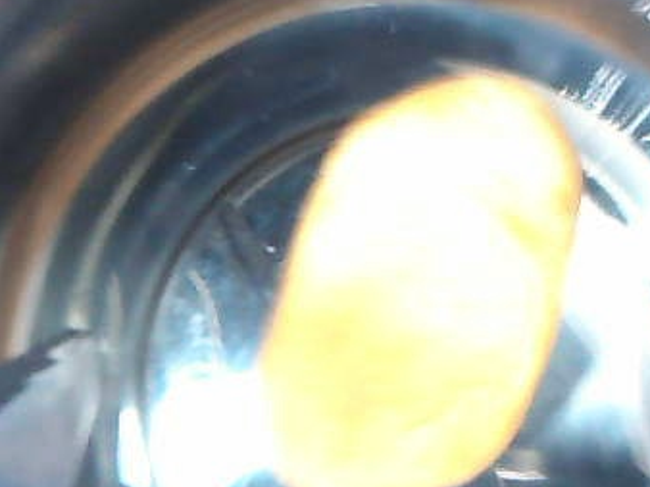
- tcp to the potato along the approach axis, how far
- 17 mm.
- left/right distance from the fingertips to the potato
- 7 mm right.
